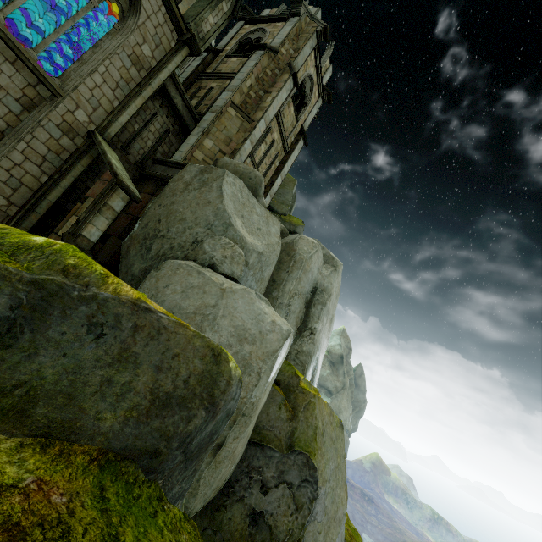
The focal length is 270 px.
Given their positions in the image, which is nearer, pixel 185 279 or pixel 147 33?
pixel 185 279

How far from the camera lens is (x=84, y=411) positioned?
1.94m

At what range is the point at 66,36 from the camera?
13633 mm

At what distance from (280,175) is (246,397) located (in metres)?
15.5

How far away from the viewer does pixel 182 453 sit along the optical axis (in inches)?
87.7

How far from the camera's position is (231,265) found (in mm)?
8219

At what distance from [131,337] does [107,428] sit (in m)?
0.66

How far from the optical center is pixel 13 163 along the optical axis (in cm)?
845

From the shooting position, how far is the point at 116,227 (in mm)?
11398

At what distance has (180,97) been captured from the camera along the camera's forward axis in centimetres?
1291

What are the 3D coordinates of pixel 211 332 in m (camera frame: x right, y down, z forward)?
(-1.41, 1.45, 6.38)

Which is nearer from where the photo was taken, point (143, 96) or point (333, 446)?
point (333, 446)

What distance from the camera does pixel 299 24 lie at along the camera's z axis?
17.2 metres

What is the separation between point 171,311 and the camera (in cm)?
670

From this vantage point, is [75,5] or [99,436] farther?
[75,5]

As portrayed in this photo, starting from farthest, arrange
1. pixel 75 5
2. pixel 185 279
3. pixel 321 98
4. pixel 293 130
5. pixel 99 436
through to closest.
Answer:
pixel 321 98 > pixel 293 130 > pixel 75 5 > pixel 185 279 > pixel 99 436

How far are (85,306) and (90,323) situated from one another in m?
0.15

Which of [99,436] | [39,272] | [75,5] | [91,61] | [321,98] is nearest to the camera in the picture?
[99,436]

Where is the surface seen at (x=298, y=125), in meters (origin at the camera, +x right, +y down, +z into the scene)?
(1.97, -10.41, 19.42)

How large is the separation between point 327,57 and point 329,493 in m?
27.8

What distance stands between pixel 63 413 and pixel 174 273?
18.9ft

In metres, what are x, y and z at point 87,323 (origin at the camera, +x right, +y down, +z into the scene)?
(-1.44, 0.42, 2.13)

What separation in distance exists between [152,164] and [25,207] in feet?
18.4
